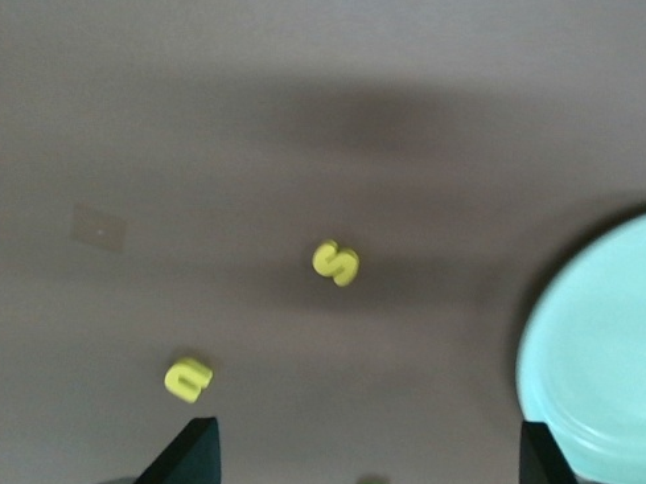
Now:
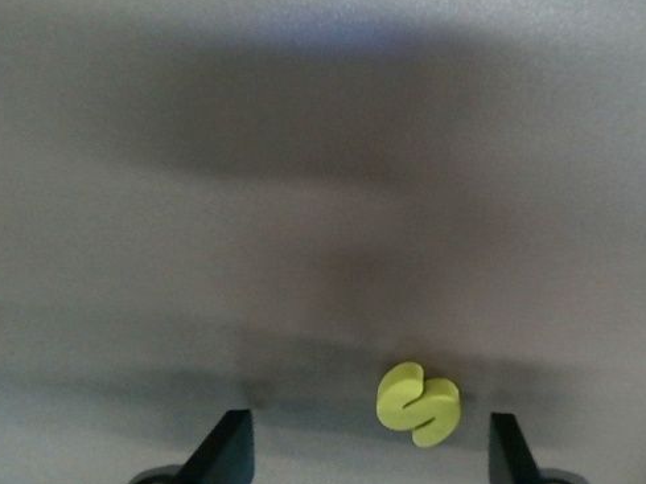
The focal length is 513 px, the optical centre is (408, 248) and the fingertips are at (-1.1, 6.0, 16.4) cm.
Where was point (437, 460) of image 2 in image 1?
[348, 299]
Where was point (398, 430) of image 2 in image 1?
[325, 276]
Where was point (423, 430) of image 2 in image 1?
[339, 276]
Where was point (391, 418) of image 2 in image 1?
[321, 268]
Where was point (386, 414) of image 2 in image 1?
[318, 266]
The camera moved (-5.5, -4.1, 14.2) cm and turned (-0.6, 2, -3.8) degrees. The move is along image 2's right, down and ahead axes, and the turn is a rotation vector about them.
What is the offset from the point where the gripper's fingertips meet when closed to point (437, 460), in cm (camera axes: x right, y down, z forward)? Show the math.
Match in image 1: (348, 299)
Lens distortion: small
Corrected for the turn = (348, 299) rotated by (0.6, -2, 3.8) degrees = (327, 289)
Parallax in y = 289 - 460 = -171 px
Pixels from centre = 289 - 248 = 41 px
Depth = (focal length * move down - pixels from centre * move ahead) / parallax = (513 * (-4.1) - 41 * 14.2) / (-171) = (-2103.3 - 582.2) / (-171) = -2685.5 / (-171) = 15.7 cm
Right of the camera = (x - centre x) * depth / focal length = (437 - 408) * 15.7 / 513 = 0.9 cm
Down from the camera = (y - centre y) * depth / focal length = (460 - 248) * 15.7 / 513 = 6.5 cm
Offset = (right, down, depth) - fingertips = (0.9, 6.5, 15.7) - (-1.1, 6.0, 16.4) = (2.0, 0.5, -0.7) cm
Would closing now pinch that exact spot? yes
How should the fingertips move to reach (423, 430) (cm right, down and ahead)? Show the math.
Match in image 1: (339, 276)
Lens distortion: small
Corrected for the turn = (339, 276) rotated by (0.6, -2, 3.8) degrees = (319, 266)
Parallax in y = 266 - 430 = -164 px
Pixels from centre = 266 - 248 = 18 px
Depth = (focal length * move down - pixels from centre * move ahead) / parallax = (513 * (-4.1) - 18 * 14.2) / (-164) = (-2103.3 - 255.6) / (-164) = -2358.9 / (-164) = 14.4 cm
Right of the camera = (x - centre x) * depth / focal length = (423 - 408) * 14.4 / 513 = 0.4 cm
Down from the camera = (y - centre y) * depth / focal length = (430 - 248) * 14.4 / 513 = 5.1 cm
Offset = (right, down, depth) - fingertips = (0.4, 5.1, 14.4) - (-1.1, 6.0, 16.4) = (1.5, -0.9, -2.0) cm
Would closing now pinch that exact spot? maybe
